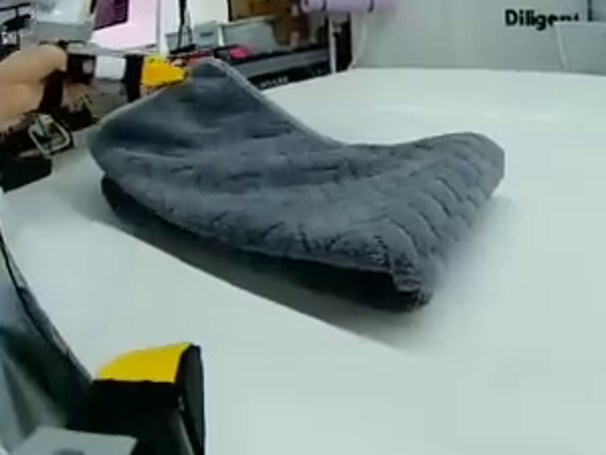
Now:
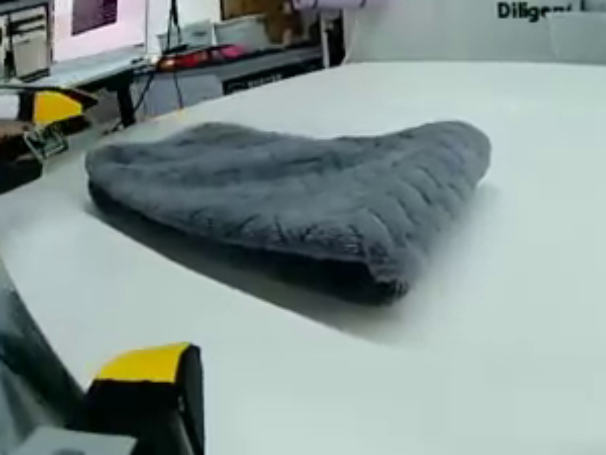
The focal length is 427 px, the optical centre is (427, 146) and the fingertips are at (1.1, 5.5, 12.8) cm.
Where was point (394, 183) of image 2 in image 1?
[416, 194]
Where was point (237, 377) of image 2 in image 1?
[246, 378]
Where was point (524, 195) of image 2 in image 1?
[538, 204]
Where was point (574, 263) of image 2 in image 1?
[585, 273]
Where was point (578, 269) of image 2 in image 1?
[589, 279]
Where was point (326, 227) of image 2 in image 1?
[351, 237]
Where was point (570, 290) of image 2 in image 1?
[581, 298]
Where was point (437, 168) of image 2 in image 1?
[454, 179]
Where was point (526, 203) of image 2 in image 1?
[540, 212]
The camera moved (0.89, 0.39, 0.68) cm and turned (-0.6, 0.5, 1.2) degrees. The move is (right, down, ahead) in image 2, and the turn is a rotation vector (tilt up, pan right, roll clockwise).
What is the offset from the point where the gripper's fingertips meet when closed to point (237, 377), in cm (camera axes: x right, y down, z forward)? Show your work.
In image 1: (246, 378)
Lens distortion: too large to triangulate
Depth by eye ≈ 14.3 cm
Right of the camera ≈ -7.8 cm
Down from the camera ≈ 9.4 cm
Offset = (right, down, depth) - fingertips = (-7.8, 9.4, 14.3) - (1.1, 5.5, 12.8) = (-8.9, 3.9, 1.5) cm
If I closed now, would that point be between the fingertips? no
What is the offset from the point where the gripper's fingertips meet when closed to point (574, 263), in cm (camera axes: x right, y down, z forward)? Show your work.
In image 1: (585, 273)
Lens distortion: too large to triangulate
Depth by eye ≈ 21.1 cm
Right of the camera ≈ 7.8 cm
Down from the camera ≈ 6.2 cm
Offset = (right, down, depth) - fingertips = (7.8, 6.2, 21.1) - (1.1, 5.5, 12.8) = (6.7, 0.7, 8.3) cm
If I closed now, would that point be between the fingertips? no
